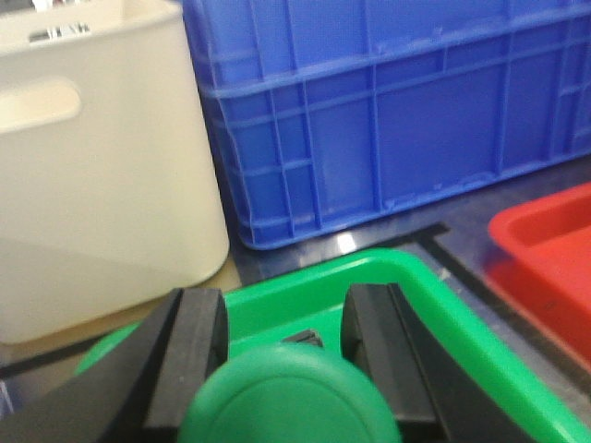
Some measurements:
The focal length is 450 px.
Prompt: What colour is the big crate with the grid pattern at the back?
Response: The crate is blue.

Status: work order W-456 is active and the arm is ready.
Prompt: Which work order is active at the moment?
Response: The active work order is W-456.

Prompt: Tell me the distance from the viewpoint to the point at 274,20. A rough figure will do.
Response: 354 millimeters

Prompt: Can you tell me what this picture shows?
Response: A gripper with two dark fingers and a rounded green object close to the camera is over a green tray, with a cream-coloured bin, a blue crate and part of a red container around it.

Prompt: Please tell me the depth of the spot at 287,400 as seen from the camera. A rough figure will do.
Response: 77 millimeters

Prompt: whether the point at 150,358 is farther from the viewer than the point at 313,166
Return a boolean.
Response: false

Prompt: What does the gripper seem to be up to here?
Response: It seems to be picking up or putting down a rounded green object at the green tray.

